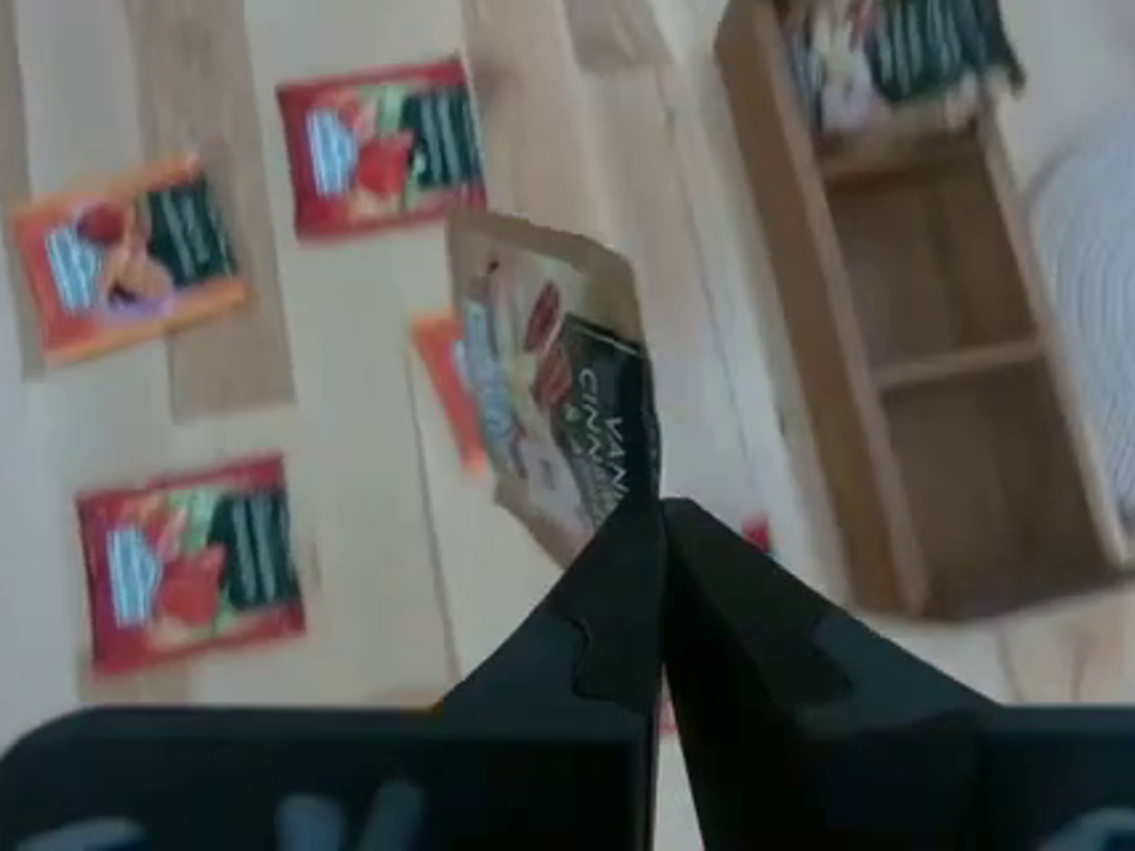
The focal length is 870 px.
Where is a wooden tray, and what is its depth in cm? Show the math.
Position in the image: (963, 477)
Opposite edges: (785, 307), (1023, 242)
Apparent size = √((1023 − 785)² + (307 − 242)²) = 247 px
Actual size ≈ 8.5 cm
Distance from the camera = focal length × actual size ÷ apparent size = 870 × 8.5 ÷ 247 = 29.9 cm
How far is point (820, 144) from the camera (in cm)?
32.4
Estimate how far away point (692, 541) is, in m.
0.091
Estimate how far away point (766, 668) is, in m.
0.065
